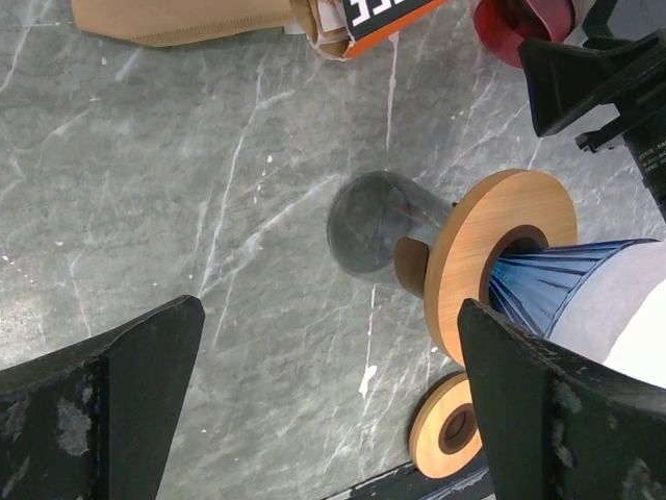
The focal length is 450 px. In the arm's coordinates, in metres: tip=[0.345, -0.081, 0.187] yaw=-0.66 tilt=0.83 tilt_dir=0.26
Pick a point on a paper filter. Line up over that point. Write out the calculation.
Paper filter: at (661, 313)
Where the gripper would land: (188, 219)
Offset right in the picture ≈ 0.112 m
Offset up in the picture ≈ -0.008 m
Picture right, in the arm's axes = (cos(yaw), sin(yaw)) = (cos(-0.66), sin(-0.66)) = (0.790, -0.613)
Picture up, in the arm's axes = (-sin(yaw), cos(yaw)) = (0.613, 0.790)
Move = offset right · picture right + offset up · picture up = 0.112 · (0.790, -0.613) + (-0.008) · (0.613, 0.790) = (0.084, -0.075) m
Goal = tip + move = (0.345, -0.081) + (0.084, -0.075) = (0.429, -0.156) m
Length of the move = √(0.084² + (-0.075)²) = 0.113 m
Lined up to begin with (within 0.02 m)? 0.113 ≥ 0.02, so no
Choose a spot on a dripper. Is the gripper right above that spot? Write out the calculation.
Dripper: at (546, 283)
Where the gripper would land: (188, 219)
Offset right in the picture ≈ 0.115 m
Offset up in the picture ≈ -0.012 m
Picture right, in the arm's axes = (cos(yaw), sin(yaw)) = (cos(-0.66), sin(-0.66)) = (0.790, -0.613)
Picture up, in the arm's axes = (-sin(yaw), cos(yaw)) = (0.613, 0.790)
Move = offset right · picture right + offset up · picture up = 0.115 · (0.790, -0.613) + (-0.012) · (0.613, 0.790) = (0.083, -0.080) m
Goal = tip + move = (0.345, -0.081) + (0.083, -0.080) = (0.428, -0.161) m
Length of the move = √(0.083² + (-0.080)²) = 0.115 m
Lined up (within 0.02 m)? 0.115 ≥ 0.02, so no
